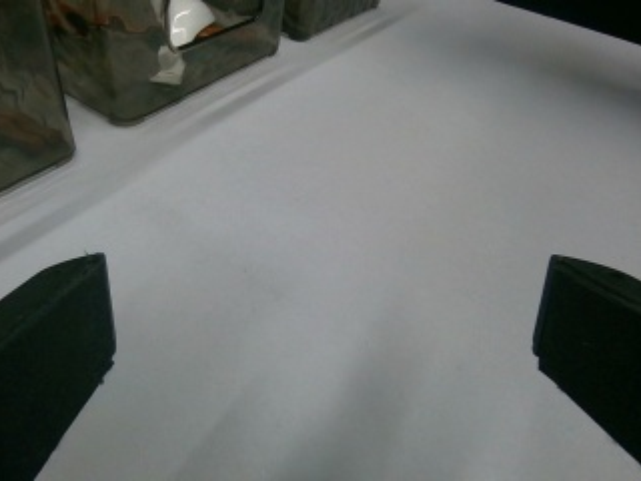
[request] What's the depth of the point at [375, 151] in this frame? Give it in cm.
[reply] 25.6
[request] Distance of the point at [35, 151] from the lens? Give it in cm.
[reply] 17.9
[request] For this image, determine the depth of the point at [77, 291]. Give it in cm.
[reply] 6.9
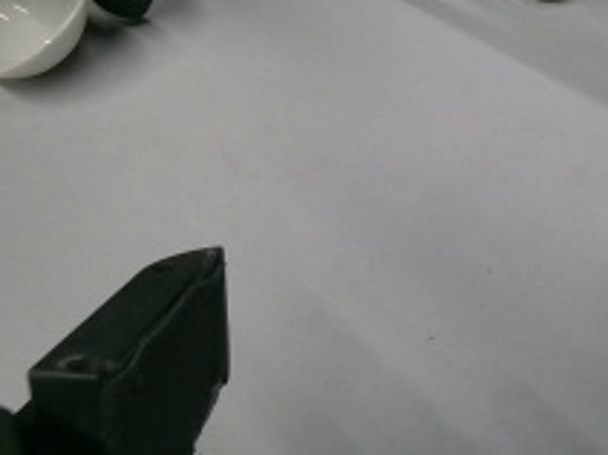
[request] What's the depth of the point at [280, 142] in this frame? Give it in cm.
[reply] 18.6
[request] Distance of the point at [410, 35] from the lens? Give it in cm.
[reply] 20.8
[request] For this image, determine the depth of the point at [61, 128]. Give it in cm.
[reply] 21.1
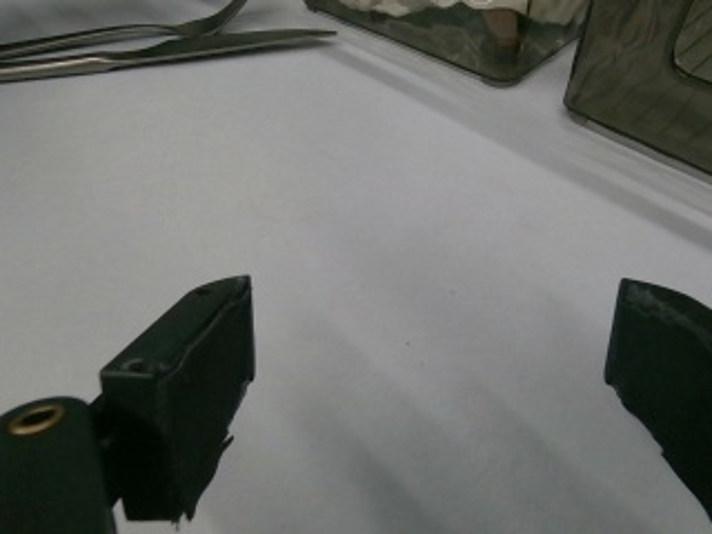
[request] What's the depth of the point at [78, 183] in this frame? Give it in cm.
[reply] 20.7
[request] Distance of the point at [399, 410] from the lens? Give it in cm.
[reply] 12.7
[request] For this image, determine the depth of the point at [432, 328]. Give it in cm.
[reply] 14.1
